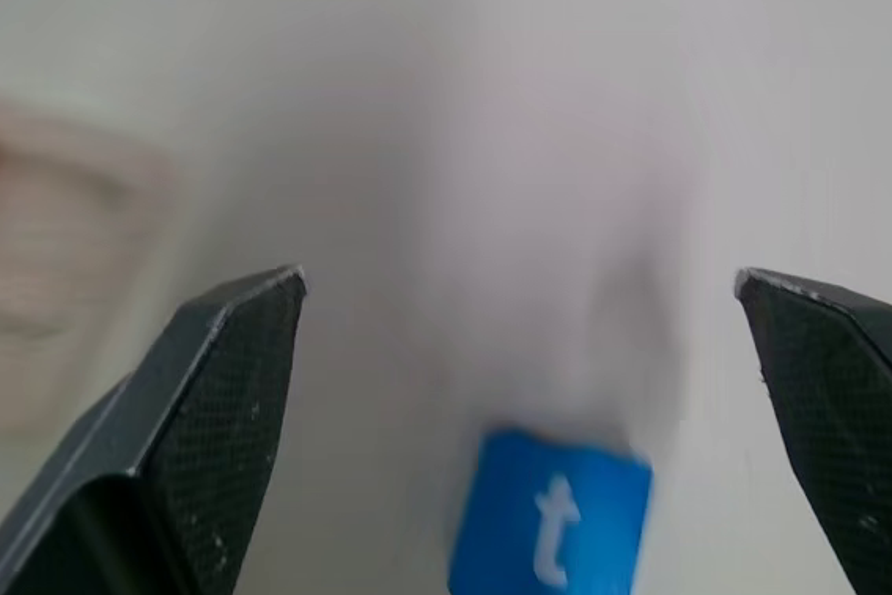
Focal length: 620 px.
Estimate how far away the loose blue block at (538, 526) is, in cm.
10.7
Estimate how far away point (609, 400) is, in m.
0.114
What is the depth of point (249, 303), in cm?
7.7
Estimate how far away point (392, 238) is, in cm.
12.3
